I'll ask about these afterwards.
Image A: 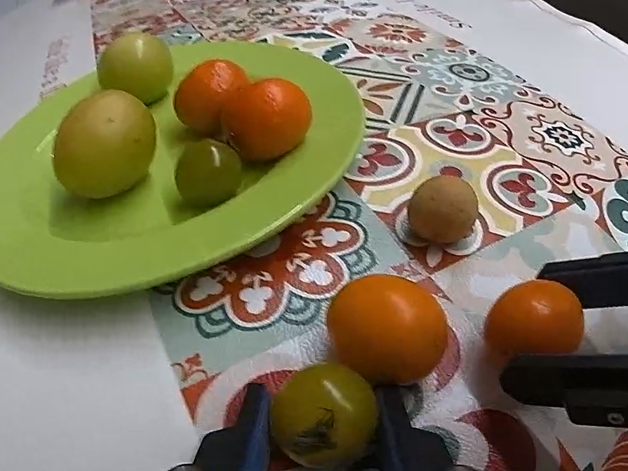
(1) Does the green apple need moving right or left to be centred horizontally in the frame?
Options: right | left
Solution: right
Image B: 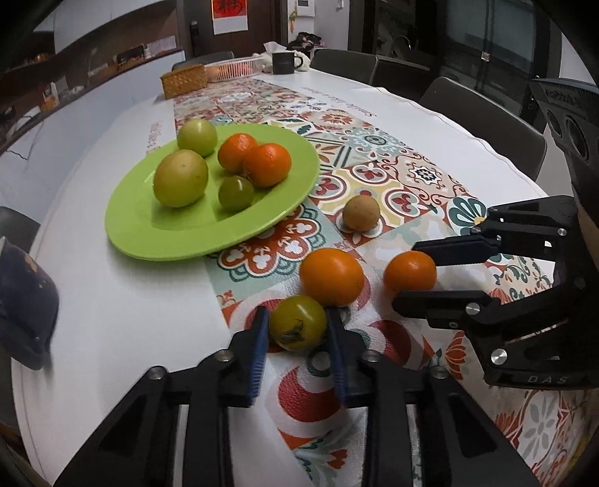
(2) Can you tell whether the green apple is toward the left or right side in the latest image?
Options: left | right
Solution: left
